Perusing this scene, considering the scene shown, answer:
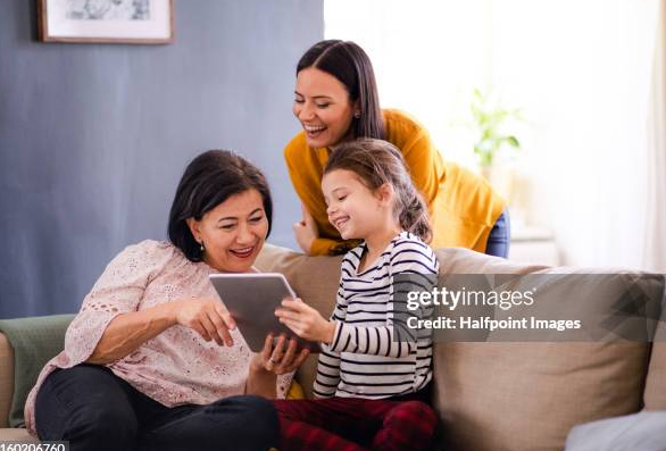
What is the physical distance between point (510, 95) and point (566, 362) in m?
3.71

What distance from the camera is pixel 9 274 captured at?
11.3 ft

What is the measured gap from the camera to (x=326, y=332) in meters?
2.01

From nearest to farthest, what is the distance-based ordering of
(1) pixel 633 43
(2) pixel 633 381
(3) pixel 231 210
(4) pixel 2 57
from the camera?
(2) pixel 633 381 < (3) pixel 231 210 < (4) pixel 2 57 < (1) pixel 633 43

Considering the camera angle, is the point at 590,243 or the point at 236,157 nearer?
the point at 236,157

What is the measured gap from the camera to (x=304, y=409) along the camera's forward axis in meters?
2.11

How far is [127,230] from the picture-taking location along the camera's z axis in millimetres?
3631

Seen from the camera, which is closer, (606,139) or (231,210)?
(231,210)

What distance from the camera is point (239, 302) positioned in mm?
2054

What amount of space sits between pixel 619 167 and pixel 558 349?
10.0 feet

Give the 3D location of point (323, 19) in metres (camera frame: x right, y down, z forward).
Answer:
(-0.04, -0.79, 3.88)

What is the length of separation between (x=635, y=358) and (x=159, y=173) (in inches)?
87.6

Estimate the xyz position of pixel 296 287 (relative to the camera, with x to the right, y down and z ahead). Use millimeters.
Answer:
(-92, 156, 2527)

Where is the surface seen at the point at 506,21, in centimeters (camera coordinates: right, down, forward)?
(92, -108, 535)

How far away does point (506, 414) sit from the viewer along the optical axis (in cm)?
192

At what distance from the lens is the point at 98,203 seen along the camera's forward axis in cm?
357

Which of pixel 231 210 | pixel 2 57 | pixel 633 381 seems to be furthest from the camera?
pixel 2 57

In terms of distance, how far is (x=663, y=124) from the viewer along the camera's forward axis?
179 inches

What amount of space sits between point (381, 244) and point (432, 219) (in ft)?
1.89

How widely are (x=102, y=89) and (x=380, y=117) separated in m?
1.35

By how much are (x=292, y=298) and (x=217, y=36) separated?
6.45ft

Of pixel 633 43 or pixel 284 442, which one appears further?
pixel 633 43

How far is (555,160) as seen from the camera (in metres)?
5.18
